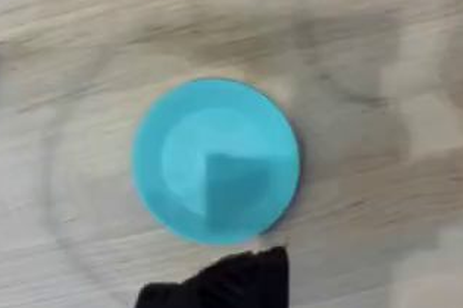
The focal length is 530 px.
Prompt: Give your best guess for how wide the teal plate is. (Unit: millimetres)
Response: 114

